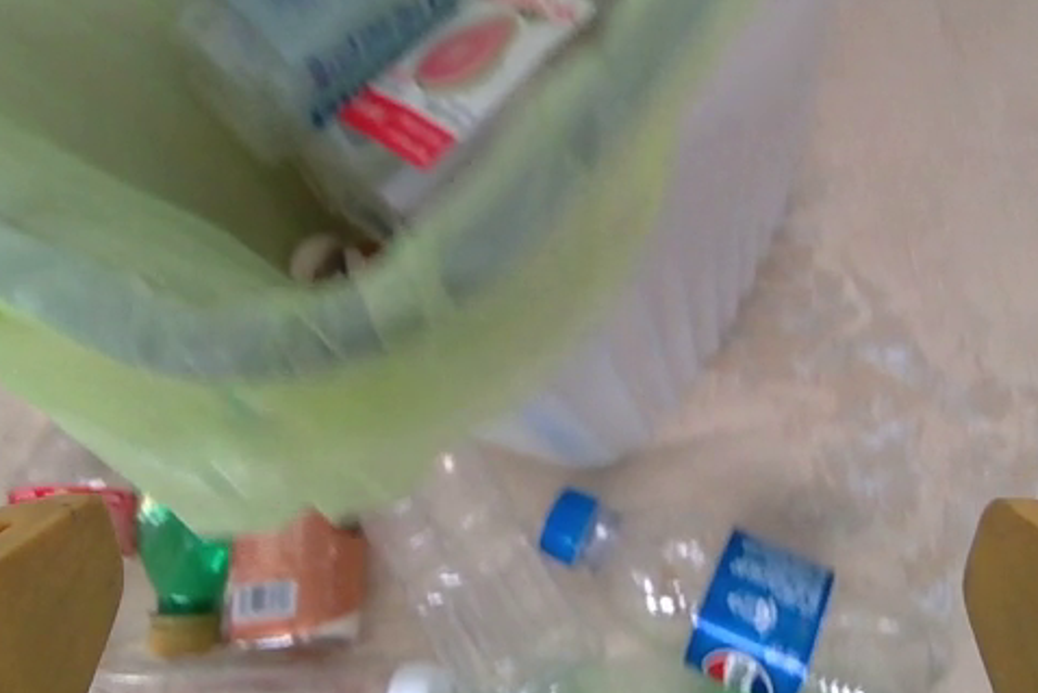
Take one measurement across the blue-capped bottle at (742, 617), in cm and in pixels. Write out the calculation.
Actual span ≈ 5.4 cm
Endpoints: (715, 678), (776, 546)
Span in the image = √((776 - 715)² + (678 - 546)²) = 145 px
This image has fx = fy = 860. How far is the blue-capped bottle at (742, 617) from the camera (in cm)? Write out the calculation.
Depth = focal length × actual span / span in the image = 860 × 5.4 / 145 = 32.0 cm
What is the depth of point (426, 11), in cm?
32.0
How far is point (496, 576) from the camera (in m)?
0.35
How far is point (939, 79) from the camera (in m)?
0.44
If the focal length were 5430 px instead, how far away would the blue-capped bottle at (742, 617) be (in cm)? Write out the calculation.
Depth = focal length × actual span / span in the image = 5430 × 5.4 / 145 = 202.2 cm
